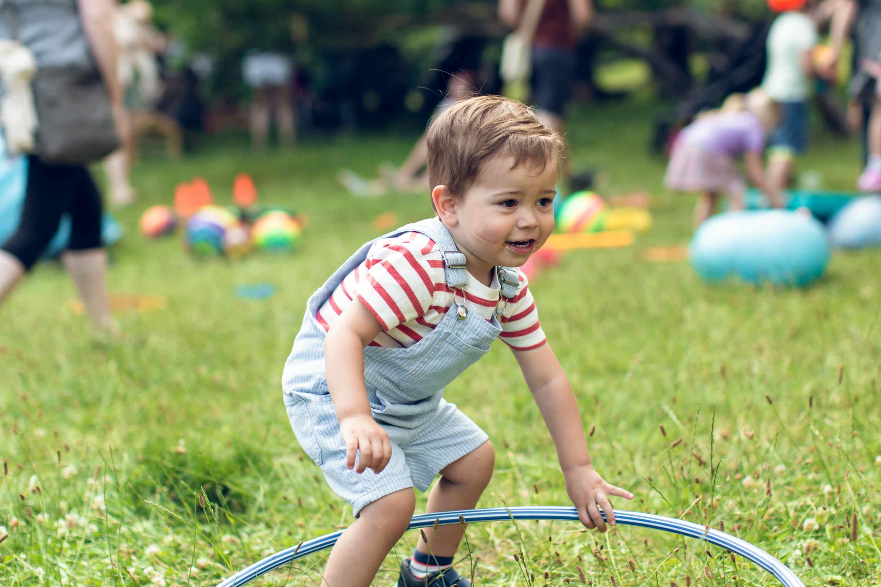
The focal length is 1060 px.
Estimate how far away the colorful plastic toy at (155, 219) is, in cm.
860.9
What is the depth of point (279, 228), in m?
7.57
